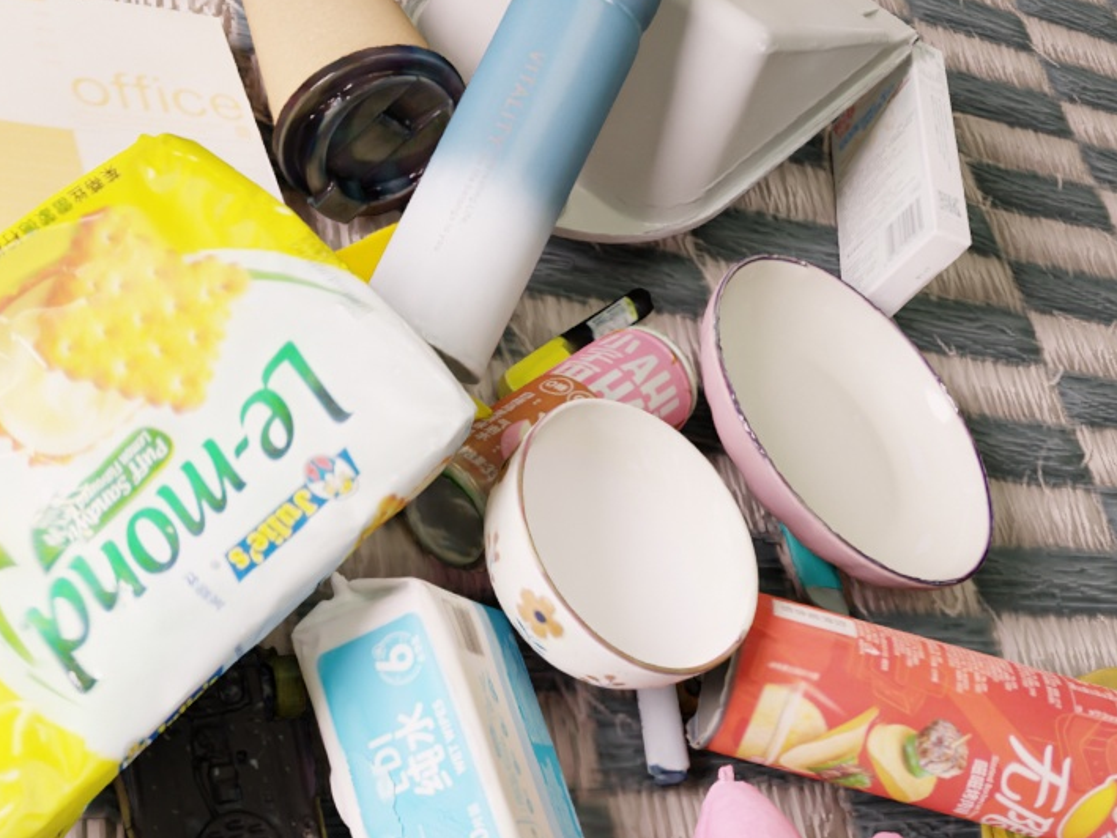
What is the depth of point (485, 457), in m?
0.609
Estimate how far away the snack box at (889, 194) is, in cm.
83.6
